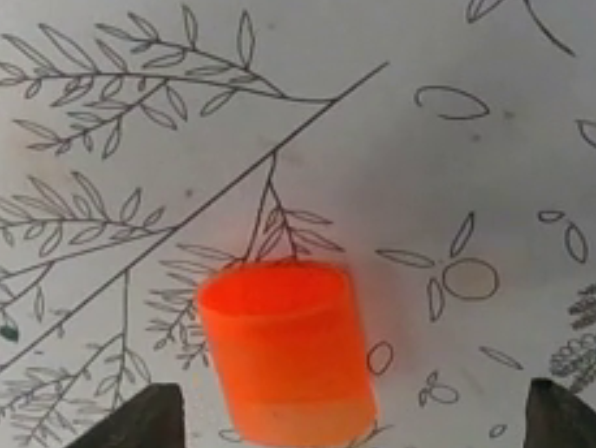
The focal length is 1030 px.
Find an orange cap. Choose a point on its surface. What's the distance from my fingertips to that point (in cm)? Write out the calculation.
Where the fingertips would meet: at (355, 411), depth ≈ 14.9 cm
Orange cap: at (279, 321), depth ≈ 16.3 cm
Ahead = object depth - fingertip depth = 16.3 - 14.9 = 1.4 cm
Right of the fingertips ≈ -1.2 cm
Down from the fingertips ≈ -1.2 cm
Total distance = √(ahead² + right² + down²) = √(1.4² + (-1.2)² + (-1.2)²) = 2.2 cm
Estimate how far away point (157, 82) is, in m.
0.154
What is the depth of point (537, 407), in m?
0.136
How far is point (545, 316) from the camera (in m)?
0.172
